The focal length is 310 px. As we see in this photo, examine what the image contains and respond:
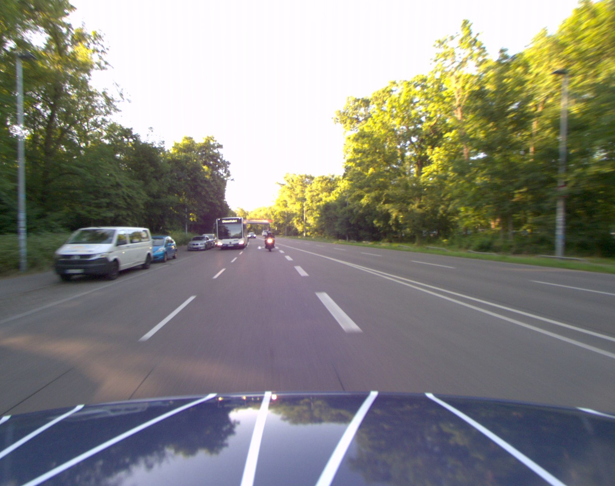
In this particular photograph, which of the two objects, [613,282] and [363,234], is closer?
[613,282]

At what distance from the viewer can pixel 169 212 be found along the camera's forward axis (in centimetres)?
2974

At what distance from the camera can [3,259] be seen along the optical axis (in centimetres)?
1015

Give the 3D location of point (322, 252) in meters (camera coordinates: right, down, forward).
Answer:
(0.88, 0.62, 22.77)

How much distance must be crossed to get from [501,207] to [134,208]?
2452 cm

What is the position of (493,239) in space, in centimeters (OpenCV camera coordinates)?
(1144, -27, 2138)

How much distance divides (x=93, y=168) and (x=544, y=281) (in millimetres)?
23149

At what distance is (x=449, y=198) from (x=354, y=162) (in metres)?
12.1

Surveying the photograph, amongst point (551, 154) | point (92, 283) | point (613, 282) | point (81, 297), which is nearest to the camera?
point (81, 297)

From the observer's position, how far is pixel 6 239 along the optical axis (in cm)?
1288

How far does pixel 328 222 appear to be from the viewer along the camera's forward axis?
5450cm

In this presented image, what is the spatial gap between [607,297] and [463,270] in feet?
15.4

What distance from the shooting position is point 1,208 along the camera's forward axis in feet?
41.9

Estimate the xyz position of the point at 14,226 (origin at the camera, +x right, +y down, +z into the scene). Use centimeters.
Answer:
(-1390, -76, 1316)

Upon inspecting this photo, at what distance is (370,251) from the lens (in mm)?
22581

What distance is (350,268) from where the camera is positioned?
1336 centimetres

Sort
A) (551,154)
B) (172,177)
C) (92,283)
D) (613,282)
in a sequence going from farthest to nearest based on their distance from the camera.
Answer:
(172,177) > (551,154) > (92,283) > (613,282)

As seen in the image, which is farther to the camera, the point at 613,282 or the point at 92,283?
the point at 92,283

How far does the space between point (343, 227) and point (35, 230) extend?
34150 mm

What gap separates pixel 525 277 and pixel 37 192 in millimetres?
25334

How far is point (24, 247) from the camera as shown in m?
11.4

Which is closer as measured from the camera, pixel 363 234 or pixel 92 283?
pixel 92 283

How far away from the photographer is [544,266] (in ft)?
41.6
